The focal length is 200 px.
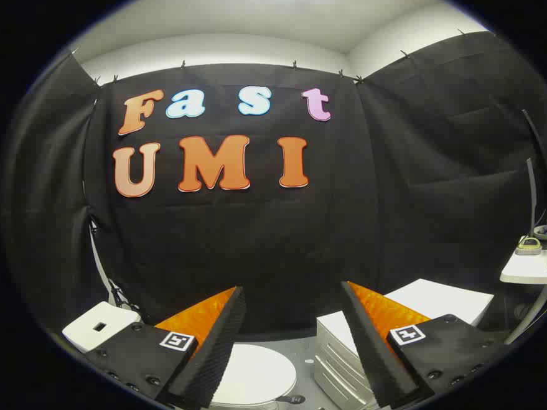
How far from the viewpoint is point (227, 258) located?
1100 mm

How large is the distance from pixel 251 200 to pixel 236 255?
374 millimetres

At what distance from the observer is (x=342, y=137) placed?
3.803 ft

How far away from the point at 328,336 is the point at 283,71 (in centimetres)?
164.9

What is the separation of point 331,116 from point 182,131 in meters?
0.93

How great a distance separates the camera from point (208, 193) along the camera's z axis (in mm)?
1050

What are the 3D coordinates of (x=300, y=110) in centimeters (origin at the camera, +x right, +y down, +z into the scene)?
(15.7, -66.8, 109.9)

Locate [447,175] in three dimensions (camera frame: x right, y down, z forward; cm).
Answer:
(90.1, -17.5, 74.0)

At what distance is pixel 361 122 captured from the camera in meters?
1.18

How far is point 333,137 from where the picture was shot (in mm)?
1148

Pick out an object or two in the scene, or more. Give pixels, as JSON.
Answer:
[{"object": "grey floor", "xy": [306, 394]}, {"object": "small white table", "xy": [534, 268]}, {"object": "toilet lid", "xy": [254, 375]}, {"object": "white box", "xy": [99, 326]}]

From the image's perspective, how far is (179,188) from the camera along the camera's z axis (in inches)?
39.82

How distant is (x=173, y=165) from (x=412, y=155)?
4.499ft

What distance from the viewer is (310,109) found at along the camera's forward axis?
1.10 meters

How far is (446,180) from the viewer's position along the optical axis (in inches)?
29.47
